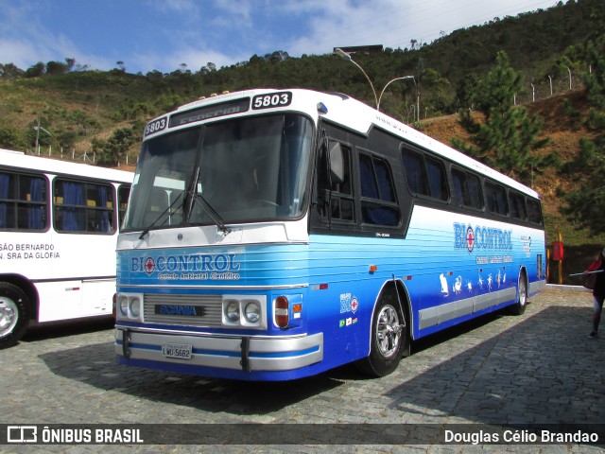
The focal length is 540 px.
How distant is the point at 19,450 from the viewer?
448cm

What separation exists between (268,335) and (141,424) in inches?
58.3

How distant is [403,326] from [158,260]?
3265mm

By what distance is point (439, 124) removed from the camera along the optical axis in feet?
168

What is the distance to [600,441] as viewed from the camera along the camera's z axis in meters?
4.61

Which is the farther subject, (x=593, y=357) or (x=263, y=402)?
(x=593, y=357)

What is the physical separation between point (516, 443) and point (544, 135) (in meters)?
42.5

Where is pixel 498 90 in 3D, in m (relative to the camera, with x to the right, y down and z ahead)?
(10.82, -7.54, 29.55)

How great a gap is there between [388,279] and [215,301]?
8.05 ft

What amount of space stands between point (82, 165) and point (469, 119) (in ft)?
79.8

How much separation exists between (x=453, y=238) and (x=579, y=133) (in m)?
40.9

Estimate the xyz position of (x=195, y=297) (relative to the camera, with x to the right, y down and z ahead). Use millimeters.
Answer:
(-1076, 706, 5367)

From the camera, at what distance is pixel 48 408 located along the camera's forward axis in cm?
556

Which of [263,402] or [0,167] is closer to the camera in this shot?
[263,402]

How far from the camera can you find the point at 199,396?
19.6 ft

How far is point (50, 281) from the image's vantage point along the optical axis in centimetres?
930

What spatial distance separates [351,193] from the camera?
19.8ft

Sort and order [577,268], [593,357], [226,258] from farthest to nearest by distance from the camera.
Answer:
[577,268] → [593,357] → [226,258]

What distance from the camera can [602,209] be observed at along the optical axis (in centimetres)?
2153

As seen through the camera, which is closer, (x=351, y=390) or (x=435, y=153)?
(x=351, y=390)

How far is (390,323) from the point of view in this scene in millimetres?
6793

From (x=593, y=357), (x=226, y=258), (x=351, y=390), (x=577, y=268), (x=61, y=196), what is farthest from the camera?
(x=577, y=268)

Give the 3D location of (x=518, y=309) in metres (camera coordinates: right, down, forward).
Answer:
(5.33, 2.04, 13.21)
